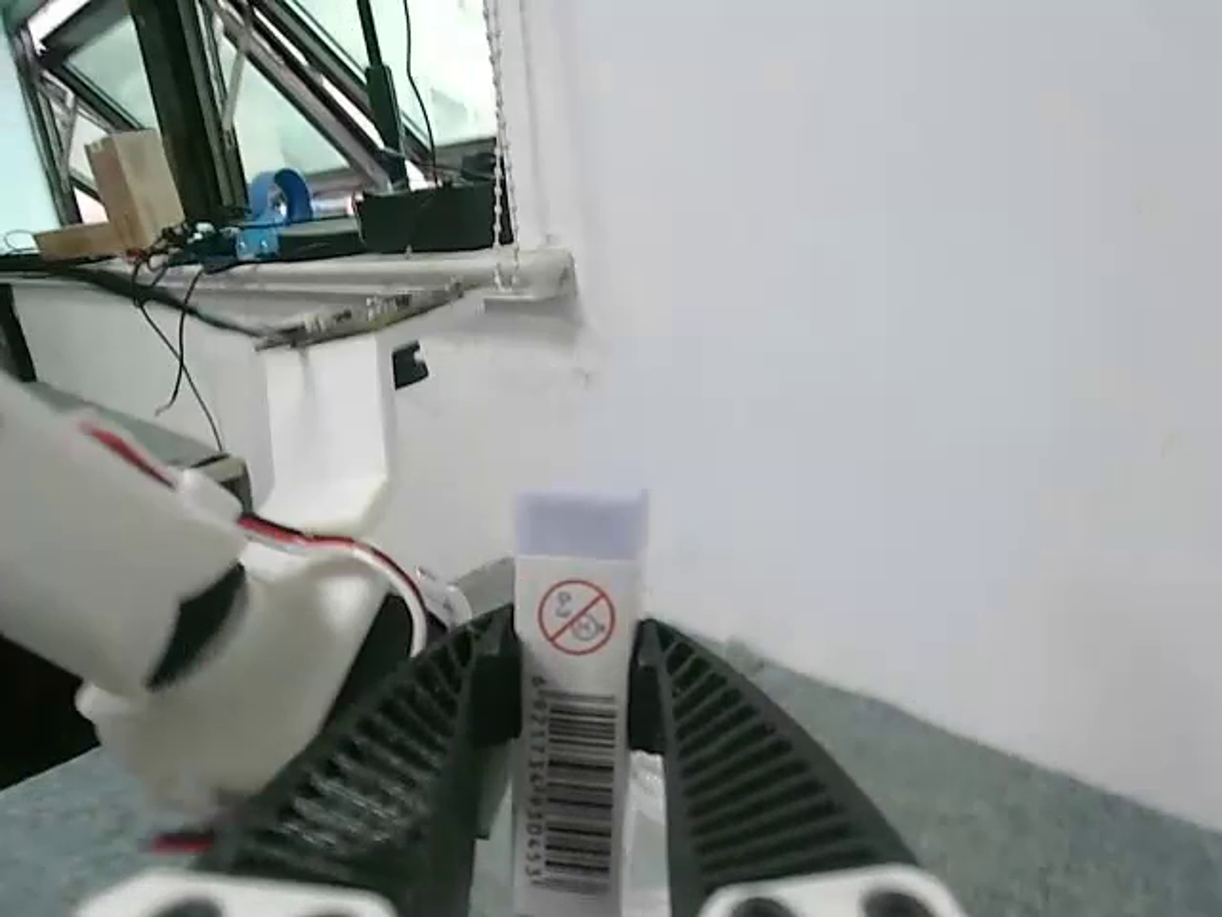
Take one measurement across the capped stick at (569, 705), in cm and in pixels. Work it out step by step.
Physical span ≈ 1.5 cm
Opposite edges: (522, 703), (627, 709)
Span in pixels = √((627 − 522)² + (709 − 703)²) = 105 px
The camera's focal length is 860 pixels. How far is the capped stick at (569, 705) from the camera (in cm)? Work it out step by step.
Distance = focal length × physical span ÷ span in pixels = 860 × 1.5 ÷ 105 = 12.3 cm
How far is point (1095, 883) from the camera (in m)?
0.375
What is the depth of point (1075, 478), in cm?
40.6
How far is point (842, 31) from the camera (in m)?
0.426
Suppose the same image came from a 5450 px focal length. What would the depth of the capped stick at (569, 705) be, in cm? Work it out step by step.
Distance = focal length × physical span ÷ span in pixels = 5450 × 1.5 ÷ 105 = 77.9 cm
